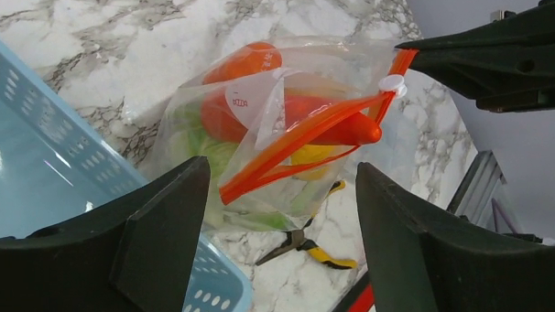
How far forward of the tool tip is the light blue basket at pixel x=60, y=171, along the tool axis? No need to be exact.
8 centimetres
The light blue basket on the left side of the tool? (Y/N)
Y
